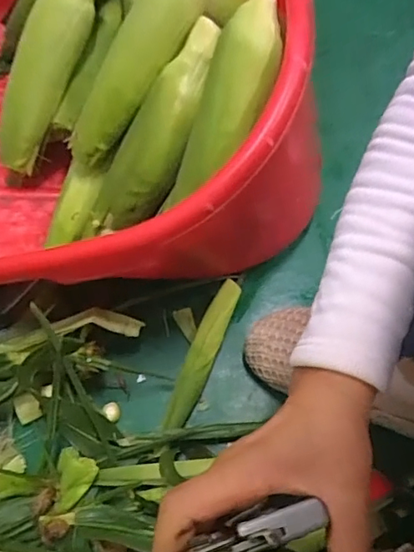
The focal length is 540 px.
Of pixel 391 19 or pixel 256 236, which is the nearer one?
pixel 256 236

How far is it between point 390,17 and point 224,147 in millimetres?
575

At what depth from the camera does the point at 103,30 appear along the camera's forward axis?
2.045 feet

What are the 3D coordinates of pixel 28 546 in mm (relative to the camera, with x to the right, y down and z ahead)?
(-171, 259, 491)

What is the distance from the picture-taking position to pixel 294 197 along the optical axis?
0.56 m

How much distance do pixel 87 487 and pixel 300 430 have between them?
0.32 metres

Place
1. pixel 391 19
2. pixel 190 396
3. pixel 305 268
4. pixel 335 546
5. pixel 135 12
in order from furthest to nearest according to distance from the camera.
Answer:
pixel 391 19 → pixel 305 268 → pixel 190 396 → pixel 135 12 → pixel 335 546

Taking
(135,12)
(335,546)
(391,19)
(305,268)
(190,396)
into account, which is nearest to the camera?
(335,546)

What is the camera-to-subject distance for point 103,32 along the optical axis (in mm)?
623

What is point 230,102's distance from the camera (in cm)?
47.8

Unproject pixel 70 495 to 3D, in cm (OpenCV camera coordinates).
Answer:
(-13.2, 21.3, 50.3)

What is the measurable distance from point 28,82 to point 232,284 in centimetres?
28.2

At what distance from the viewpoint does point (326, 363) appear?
0.28 meters

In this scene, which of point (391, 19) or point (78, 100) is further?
point (391, 19)

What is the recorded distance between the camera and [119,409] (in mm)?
554

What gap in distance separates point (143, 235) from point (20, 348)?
0.18m

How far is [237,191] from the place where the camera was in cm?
43.7

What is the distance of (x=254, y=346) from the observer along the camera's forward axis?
55.8 centimetres

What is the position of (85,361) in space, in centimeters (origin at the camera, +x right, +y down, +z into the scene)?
(-11.8, 8.5, 52.6)

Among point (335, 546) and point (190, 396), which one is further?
point (190, 396)

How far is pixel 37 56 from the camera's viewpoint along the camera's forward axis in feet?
1.89

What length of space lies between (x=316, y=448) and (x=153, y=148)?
1.124 ft

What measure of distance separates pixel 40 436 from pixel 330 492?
0.39m
